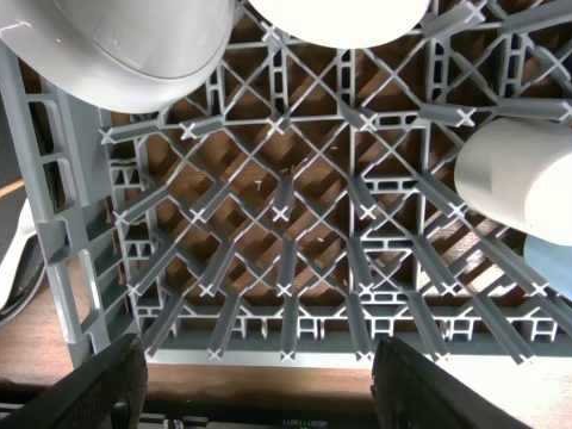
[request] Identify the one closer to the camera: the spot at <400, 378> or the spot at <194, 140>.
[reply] Going with the spot at <400, 378>.
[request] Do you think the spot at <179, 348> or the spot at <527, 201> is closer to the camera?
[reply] The spot at <527, 201>, by the look of it.
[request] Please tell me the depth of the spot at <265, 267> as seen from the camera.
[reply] 32.7cm.
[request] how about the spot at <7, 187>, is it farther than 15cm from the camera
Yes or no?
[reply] yes
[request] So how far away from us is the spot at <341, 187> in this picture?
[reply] That's 30.5cm.
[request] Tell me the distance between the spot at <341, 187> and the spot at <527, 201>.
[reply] Approximately 12.9cm.
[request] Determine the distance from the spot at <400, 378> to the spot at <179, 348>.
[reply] My estimate is 28.7cm.
